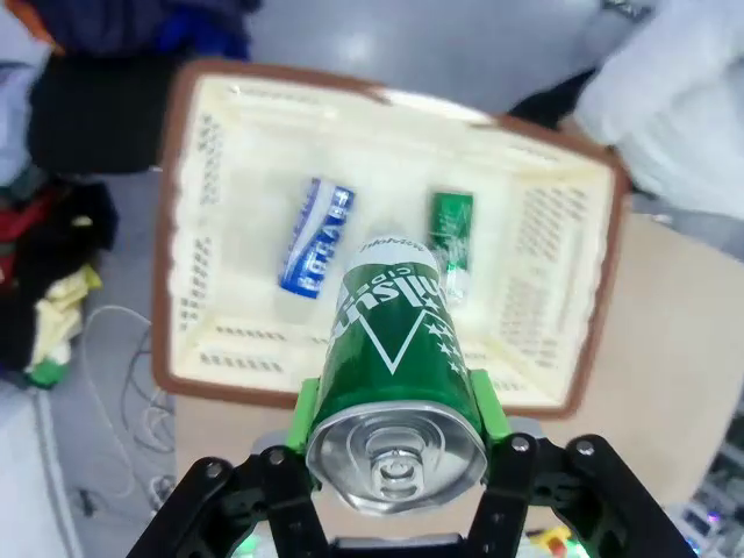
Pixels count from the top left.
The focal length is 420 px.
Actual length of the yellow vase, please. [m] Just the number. Not in frame.
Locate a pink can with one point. No pink can visible.
